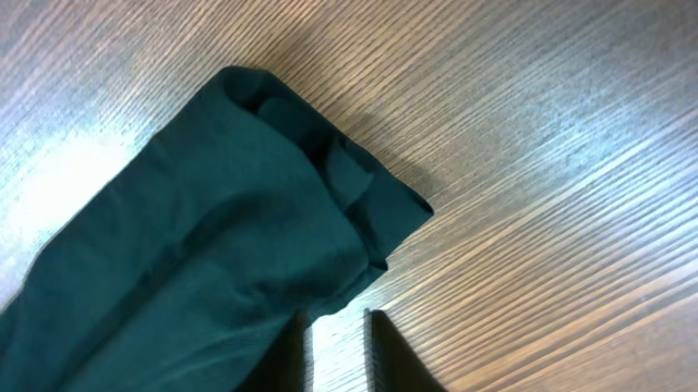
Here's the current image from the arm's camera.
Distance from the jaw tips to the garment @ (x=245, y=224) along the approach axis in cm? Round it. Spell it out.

Twelve centimetres.

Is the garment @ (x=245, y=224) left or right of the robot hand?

Left.

